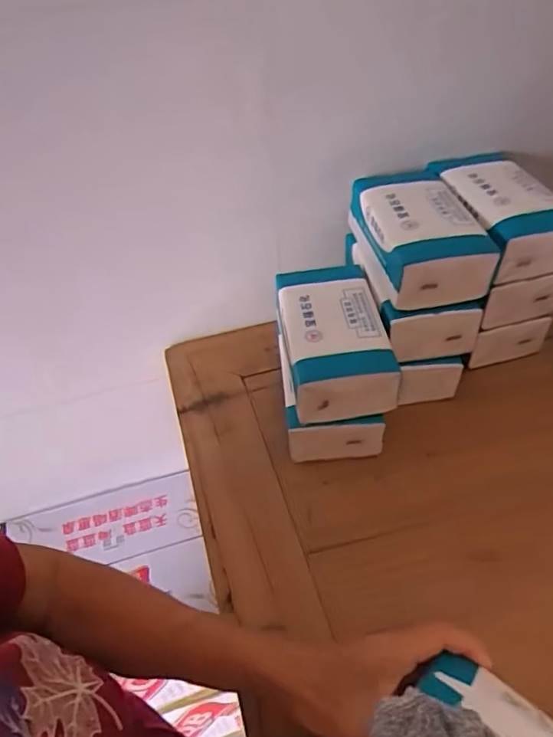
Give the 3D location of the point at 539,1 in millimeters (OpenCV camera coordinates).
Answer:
(249, -347, 535)

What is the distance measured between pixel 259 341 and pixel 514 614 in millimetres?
386

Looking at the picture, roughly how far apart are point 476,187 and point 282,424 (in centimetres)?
30.8

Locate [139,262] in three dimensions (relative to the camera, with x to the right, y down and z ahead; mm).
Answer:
(-151, -117, 625)

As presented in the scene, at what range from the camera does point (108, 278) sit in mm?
639

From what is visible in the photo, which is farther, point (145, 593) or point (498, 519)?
point (498, 519)

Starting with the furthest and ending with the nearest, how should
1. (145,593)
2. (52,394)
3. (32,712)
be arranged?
(52,394) → (145,593) → (32,712)

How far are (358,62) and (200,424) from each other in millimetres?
396

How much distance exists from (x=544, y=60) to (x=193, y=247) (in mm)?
443

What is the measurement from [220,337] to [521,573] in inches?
15.97

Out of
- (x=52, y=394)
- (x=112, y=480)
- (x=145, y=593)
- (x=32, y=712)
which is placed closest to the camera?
(x=32, y=712)

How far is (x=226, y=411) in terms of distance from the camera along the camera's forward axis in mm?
591

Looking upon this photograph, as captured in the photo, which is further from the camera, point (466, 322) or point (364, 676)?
point (466, 322)

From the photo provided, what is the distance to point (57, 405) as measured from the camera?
72.1 cm

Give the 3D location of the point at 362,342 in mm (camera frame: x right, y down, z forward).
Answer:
(77, -23, 503)

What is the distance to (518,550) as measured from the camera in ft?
1.57

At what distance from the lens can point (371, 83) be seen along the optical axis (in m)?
0.60

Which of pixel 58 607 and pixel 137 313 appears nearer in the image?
pixel 58 607

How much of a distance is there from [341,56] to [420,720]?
0.53 metres

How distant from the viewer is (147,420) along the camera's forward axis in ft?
2.50

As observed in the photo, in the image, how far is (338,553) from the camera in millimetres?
484

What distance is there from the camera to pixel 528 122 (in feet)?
2.42

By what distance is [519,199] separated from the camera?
1.777ft
